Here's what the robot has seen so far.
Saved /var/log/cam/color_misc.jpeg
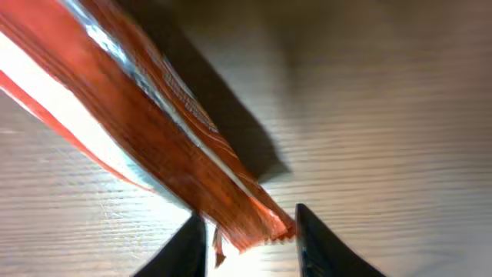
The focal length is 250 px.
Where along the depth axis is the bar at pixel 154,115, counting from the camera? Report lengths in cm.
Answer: 9.1
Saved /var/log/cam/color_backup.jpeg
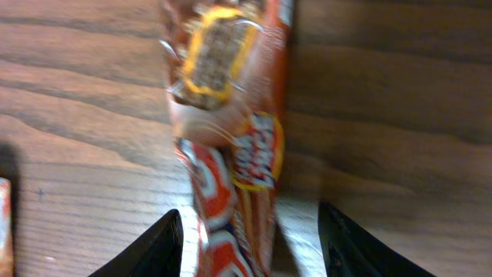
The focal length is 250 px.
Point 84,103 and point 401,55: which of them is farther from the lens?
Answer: point 84,103
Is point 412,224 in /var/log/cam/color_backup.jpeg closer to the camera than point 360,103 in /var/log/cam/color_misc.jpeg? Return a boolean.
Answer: true
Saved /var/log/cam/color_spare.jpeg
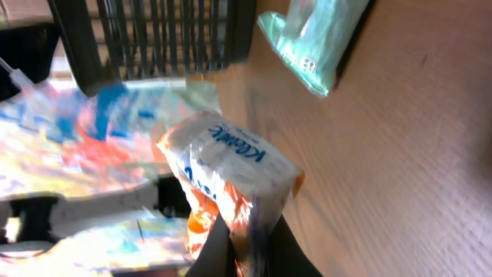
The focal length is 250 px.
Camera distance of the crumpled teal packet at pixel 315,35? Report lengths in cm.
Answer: 16.2
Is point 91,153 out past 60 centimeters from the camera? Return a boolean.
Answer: true
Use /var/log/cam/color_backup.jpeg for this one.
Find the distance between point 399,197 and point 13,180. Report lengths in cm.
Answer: 17.4
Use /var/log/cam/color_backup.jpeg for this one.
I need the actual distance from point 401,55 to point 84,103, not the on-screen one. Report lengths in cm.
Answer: 12.7
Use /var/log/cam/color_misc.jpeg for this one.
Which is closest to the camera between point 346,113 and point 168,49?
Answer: point 168,49
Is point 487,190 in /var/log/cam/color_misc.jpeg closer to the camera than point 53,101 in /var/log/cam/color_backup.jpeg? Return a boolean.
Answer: false
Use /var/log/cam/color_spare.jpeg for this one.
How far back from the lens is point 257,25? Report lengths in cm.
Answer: 39.5
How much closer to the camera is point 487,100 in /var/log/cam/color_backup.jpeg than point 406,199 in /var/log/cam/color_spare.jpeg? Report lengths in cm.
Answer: 6.1
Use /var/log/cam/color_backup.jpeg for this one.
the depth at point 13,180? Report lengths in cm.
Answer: 12.2
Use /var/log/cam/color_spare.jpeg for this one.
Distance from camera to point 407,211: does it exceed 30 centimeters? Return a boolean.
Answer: false
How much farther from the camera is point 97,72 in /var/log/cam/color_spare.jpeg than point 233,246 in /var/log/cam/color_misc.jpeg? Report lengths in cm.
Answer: 23.2
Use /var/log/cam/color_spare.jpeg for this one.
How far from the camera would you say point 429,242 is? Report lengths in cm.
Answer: 13.0
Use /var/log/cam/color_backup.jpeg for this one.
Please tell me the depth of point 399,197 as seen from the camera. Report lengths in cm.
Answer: 9.2
